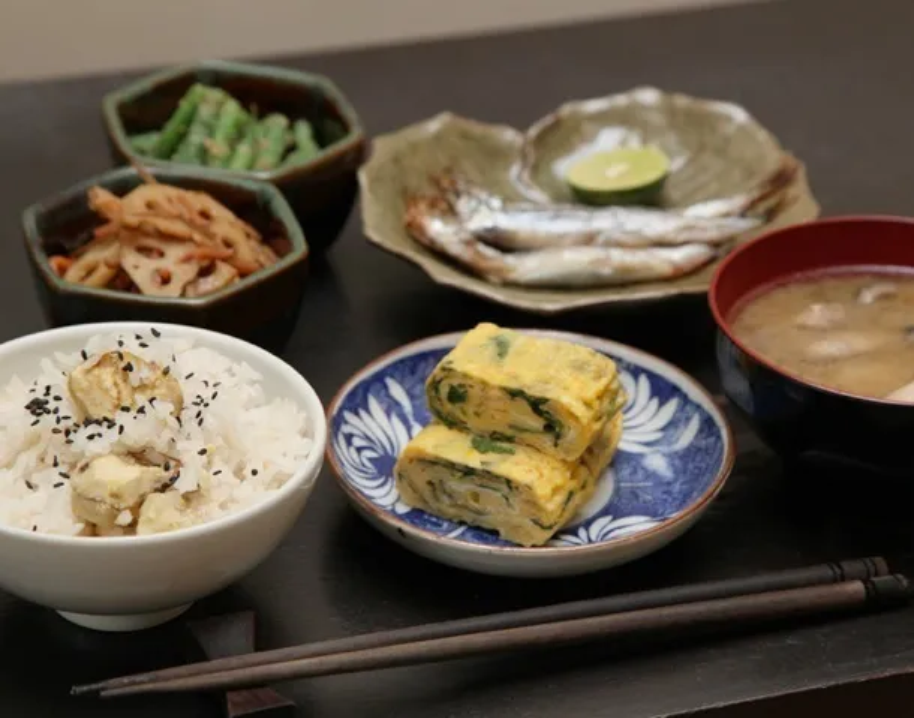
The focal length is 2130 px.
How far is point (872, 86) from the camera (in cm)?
94.3
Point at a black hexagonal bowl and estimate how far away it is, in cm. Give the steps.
Position in the image: (218, 311)
Endpoints: (26, 245), (304, 275)
Size in the image = √((304 − 26)² + (275 − 245)²) = 280 px
Physical size ≈ 9.0 cm
Distance from the camera = focal length × physical size ÷ size in the image = 2130 × 9.0 ÷ 280 = 68.5 cm
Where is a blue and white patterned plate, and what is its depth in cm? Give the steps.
Position in the image: (624, 495)
Endpoints: (327, 453), (728, 471)
Size in the image = √((728 − 327)² + (471 − 453)²) = 401 px
Physical size ≈ 12.3 cm
Distance from the camera = focal length × physical size ÷ size in the image = 2130 × 12.3 ÷ 401 = 65.3 cm
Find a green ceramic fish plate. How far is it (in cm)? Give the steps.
Position in the image: (540, 173)
Endpoints: (364, 195), (800, 168)
Size in the image = √((800 − 364)² + (195 − 168)²) = 437 px
Physical size ≈ 17.1 cm
Distance from the camera = focal length × physical size ÷ size in the image = 2130 × 17.1 ÷ 437 = 83.3 cm
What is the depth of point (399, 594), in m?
0.61
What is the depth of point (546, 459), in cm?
62.2
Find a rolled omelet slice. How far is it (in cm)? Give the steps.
Position in the image: (499, 480)
Endpoints: (394, 474), (595, 483)
Size in the image = √((595 − 394)² + (483 − 474)²) = 201 px
Physical size ≈ 5.9 cm
Distance from the camera = focal length × physical size ÷ size in the image = 2130 × 5.9 ÷ 201 = 62.5 cm
